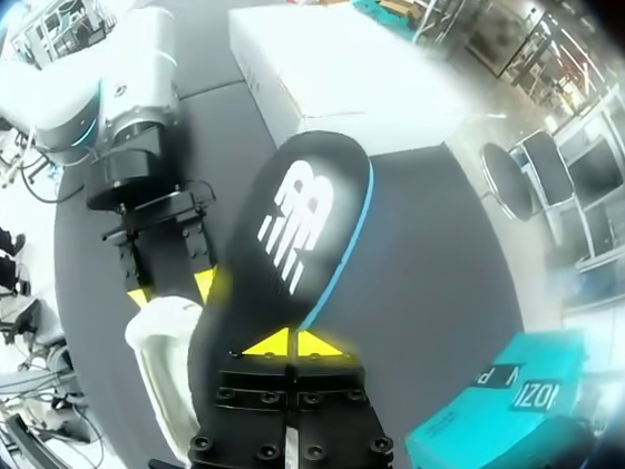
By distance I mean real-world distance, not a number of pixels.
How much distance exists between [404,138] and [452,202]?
0.13m

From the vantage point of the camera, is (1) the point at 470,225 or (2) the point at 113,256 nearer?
(2) the point at 113,256

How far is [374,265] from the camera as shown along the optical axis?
27.3 centimetres

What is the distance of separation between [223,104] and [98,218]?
0.26 metres

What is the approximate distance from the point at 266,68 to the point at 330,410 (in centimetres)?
32.0

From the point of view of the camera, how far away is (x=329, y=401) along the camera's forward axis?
0.213 ft

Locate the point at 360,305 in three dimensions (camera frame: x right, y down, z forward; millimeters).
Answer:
(55, 80, 256)

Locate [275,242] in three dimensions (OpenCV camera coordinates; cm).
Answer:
(-1.8, 0.4, 11.5)

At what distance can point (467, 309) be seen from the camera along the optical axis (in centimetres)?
27.8

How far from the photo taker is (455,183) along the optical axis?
342mm

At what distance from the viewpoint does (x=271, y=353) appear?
0.282 ft

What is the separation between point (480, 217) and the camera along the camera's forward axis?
333 millimetres

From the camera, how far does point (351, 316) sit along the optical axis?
0.821ft

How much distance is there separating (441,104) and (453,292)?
0.27 m

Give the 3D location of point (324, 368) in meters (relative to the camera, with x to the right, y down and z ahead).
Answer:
(0.005, 0.049, 0.076)

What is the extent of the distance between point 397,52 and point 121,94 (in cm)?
40.1

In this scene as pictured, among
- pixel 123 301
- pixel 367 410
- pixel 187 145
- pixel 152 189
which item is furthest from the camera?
pixel 187 145

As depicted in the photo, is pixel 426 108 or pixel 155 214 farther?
pixel 426 108

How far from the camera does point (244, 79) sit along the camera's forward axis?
0.34 m

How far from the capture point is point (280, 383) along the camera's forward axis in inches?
2.78

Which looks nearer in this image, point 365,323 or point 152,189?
point 152,189

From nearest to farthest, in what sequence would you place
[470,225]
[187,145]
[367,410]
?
1. [367,410]
2. [187,145]
3. [470,225]
